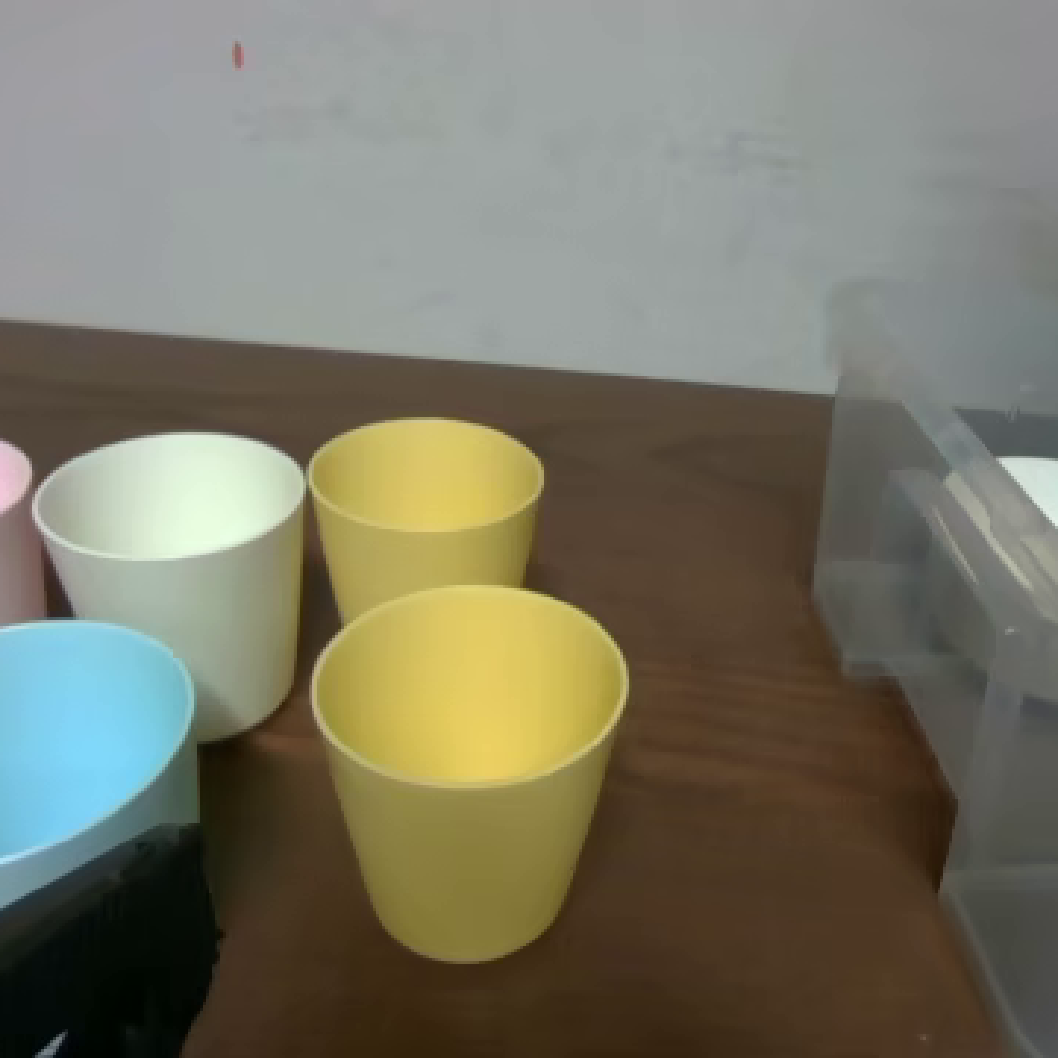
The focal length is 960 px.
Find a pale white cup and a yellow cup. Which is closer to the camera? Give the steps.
Pale white cup: pixel (168, 512), depth ≈ 32.5 cm
Yellow cup: pixel (471, 680), depth ≈ 27.3 cm
Depths: 27.3 < 32.5
Closer: yellow cup
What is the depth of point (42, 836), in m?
0.247
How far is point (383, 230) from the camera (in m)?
0.557
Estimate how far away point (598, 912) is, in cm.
27.9
